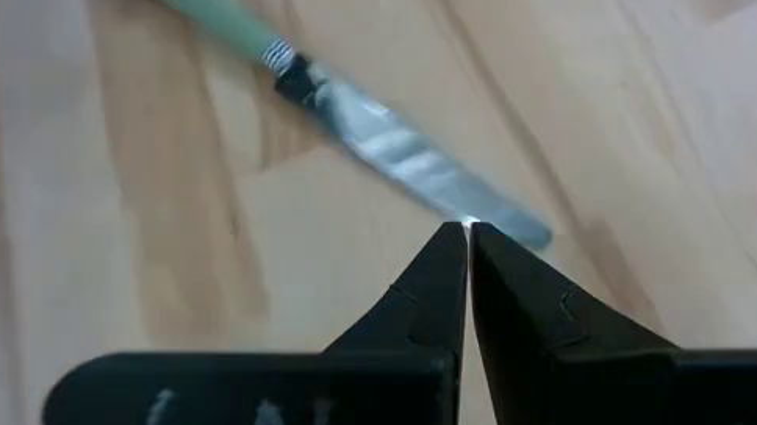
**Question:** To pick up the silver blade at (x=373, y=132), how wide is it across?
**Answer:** 1.9 centimetres

